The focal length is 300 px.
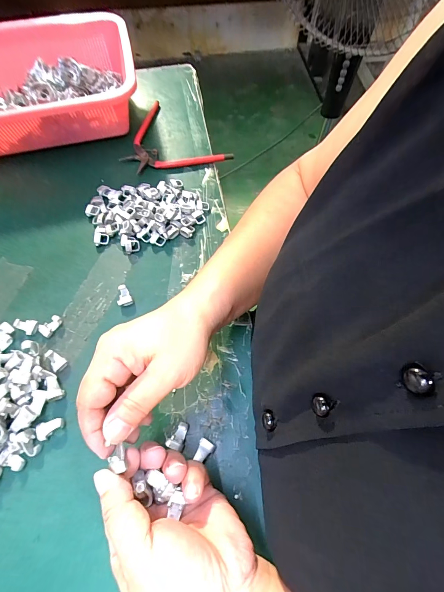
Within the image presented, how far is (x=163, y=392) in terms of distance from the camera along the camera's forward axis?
0.199 metres

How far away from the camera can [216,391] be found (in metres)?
0.288

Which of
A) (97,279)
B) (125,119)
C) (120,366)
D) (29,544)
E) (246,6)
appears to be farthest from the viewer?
(246,6)

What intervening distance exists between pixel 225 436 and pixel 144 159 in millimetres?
357

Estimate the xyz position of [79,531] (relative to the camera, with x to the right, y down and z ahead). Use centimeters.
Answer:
(-11.6, 19.1, 24.8)

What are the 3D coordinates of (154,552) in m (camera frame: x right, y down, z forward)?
(-0.036, 0.136, 0.162)

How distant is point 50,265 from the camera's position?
354 mm

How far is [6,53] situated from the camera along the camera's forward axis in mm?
443

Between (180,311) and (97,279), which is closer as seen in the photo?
(180,311)

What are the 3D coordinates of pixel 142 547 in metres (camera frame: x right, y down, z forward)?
(-0.043, 0.135, 0.164)

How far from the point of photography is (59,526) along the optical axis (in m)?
0.248

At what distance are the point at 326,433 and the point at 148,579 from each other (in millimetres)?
121

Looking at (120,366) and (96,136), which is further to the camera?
(96,136)

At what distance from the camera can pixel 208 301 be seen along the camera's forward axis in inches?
9.03

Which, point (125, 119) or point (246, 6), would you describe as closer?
point (125, 119)

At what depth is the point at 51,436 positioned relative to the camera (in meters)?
0.275

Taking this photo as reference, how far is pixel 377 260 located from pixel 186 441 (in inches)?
8.62

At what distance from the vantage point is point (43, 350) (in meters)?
0.310

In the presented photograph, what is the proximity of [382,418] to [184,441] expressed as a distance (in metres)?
0.191

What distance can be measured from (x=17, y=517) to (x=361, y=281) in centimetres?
32.0

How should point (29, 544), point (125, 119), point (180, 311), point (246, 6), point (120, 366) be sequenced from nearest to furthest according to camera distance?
point (120, 366) → point (180, 311) → point (29, 544) → point (125, 119) → point (246, 6)

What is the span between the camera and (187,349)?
0.680 feet

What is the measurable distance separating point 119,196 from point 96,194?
32 mm
